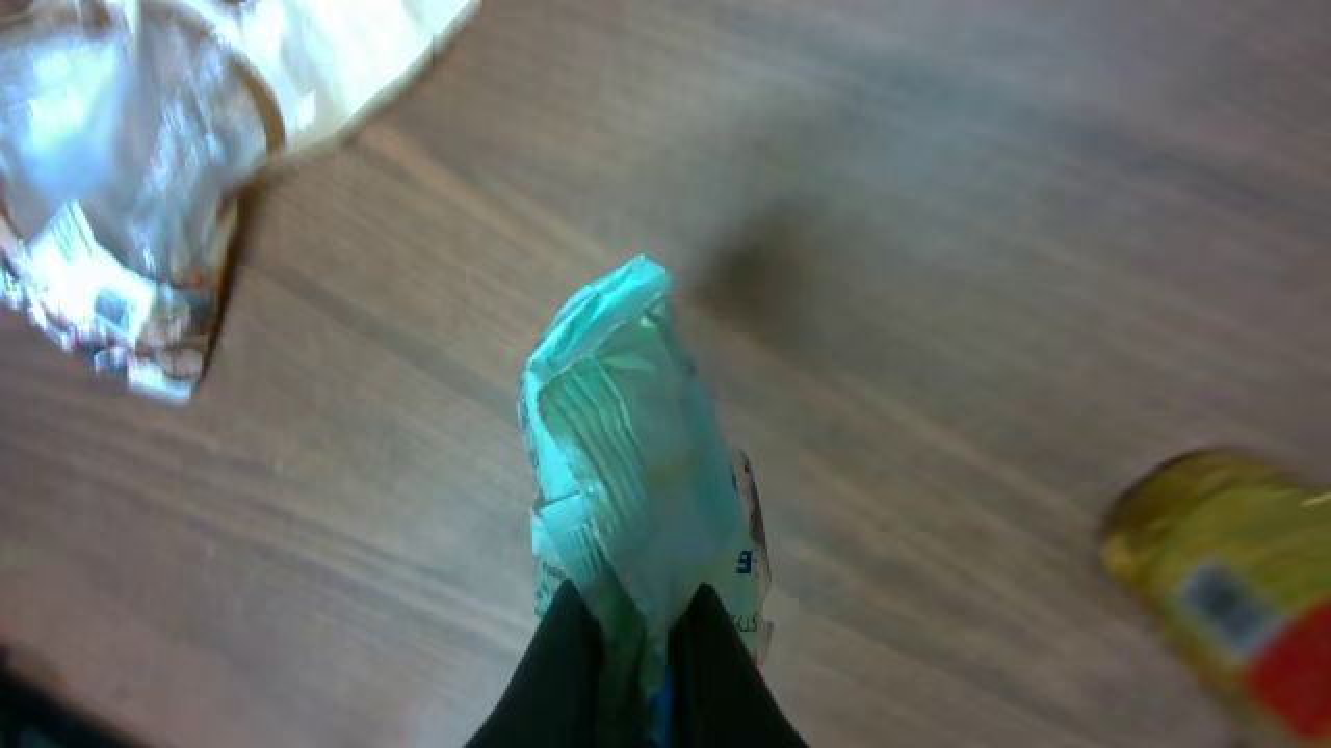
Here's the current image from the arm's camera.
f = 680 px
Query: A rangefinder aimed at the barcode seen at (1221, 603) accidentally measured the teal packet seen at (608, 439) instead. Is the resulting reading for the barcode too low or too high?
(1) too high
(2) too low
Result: (2)
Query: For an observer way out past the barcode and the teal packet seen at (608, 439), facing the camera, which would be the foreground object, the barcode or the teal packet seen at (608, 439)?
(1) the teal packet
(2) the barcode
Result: (2)
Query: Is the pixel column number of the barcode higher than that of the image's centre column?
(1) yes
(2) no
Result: (1)
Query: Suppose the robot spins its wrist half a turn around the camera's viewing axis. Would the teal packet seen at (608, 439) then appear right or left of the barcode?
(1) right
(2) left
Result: (1)
